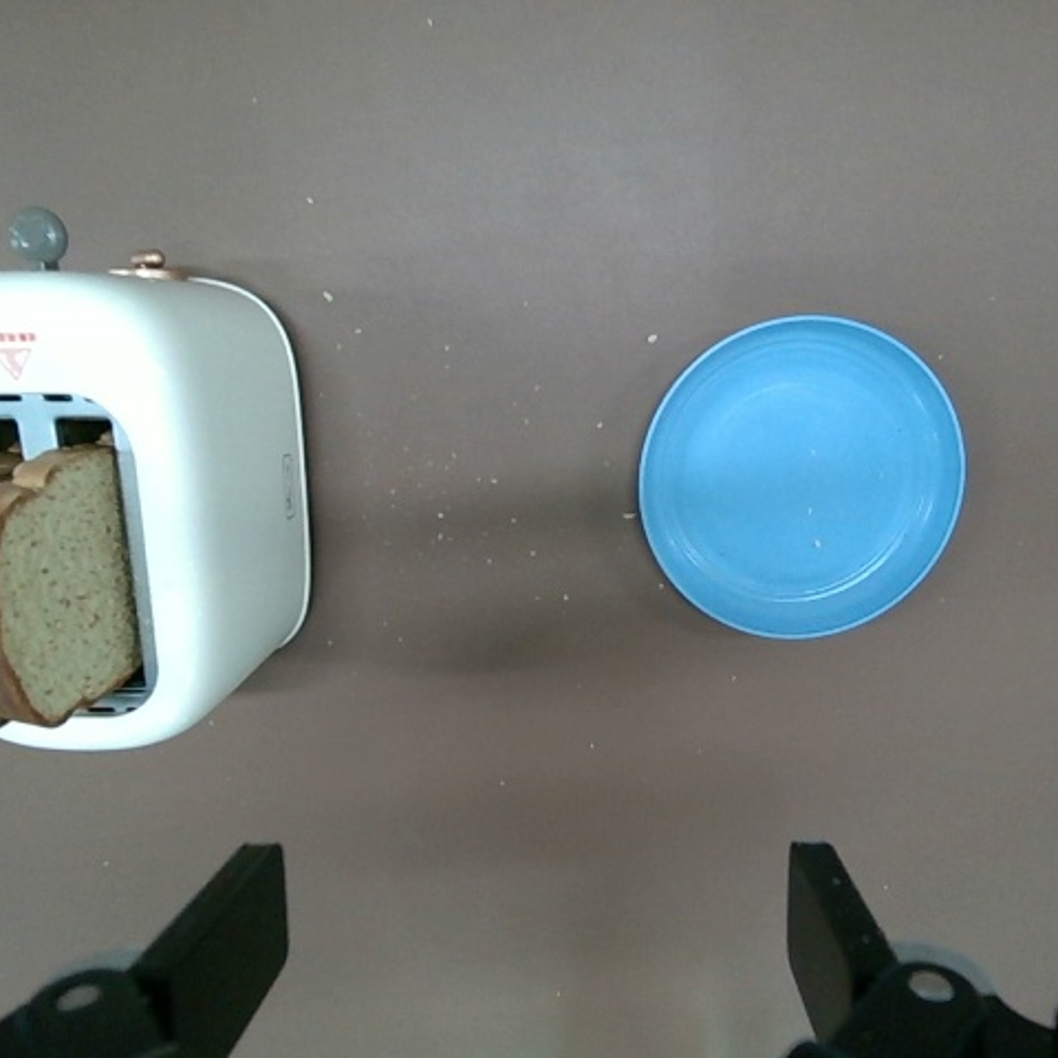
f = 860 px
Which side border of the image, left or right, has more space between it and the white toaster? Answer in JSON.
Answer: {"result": "right"}
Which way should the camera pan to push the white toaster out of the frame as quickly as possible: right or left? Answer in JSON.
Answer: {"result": "right"}
